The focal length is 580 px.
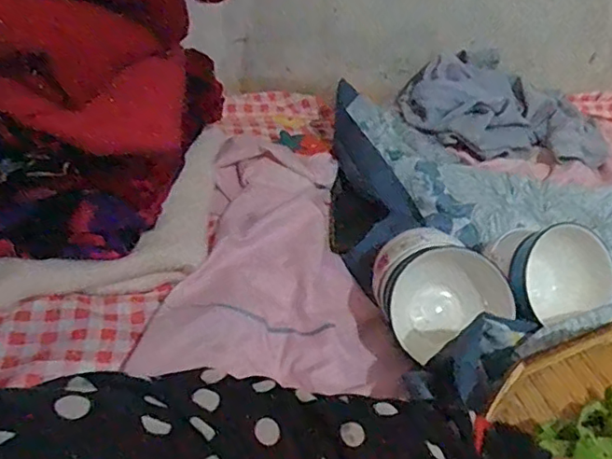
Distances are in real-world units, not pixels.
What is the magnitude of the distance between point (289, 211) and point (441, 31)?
0.563 m

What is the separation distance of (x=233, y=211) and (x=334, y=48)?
18.19 inches

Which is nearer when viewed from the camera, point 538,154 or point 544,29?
point 538,154

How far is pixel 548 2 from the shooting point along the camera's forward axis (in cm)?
109.0

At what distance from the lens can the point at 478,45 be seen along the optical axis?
110.9cm

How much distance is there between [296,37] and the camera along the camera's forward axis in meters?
1.060

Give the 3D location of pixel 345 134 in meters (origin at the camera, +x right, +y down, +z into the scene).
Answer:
(0.062, -0.148, 0.906)

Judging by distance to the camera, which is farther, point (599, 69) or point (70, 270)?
point (599, 69)

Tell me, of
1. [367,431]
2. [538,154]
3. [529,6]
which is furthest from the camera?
[529,6]

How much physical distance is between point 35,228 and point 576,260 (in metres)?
0.619

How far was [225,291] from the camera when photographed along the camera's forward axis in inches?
26.44

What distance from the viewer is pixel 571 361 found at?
47.9 cm

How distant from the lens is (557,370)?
0.472 meters

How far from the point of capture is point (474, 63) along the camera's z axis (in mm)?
1106

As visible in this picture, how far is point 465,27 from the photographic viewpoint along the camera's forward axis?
109.7 cm

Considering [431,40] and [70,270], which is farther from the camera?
[431,40]

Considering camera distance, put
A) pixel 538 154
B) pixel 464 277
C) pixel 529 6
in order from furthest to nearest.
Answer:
pixel 529 6
pixel 538 154
pixel 464 277

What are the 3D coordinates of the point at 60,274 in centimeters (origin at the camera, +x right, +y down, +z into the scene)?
(-28.4, 5.2, 68.4)

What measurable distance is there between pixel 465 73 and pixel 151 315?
74.2 centimetres

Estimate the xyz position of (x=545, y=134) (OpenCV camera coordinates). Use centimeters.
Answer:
(40.7, -16.1, 97.3)

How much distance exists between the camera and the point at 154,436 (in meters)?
0.232

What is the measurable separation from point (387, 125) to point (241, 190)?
0.303 m

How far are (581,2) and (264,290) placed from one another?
34.54 inches
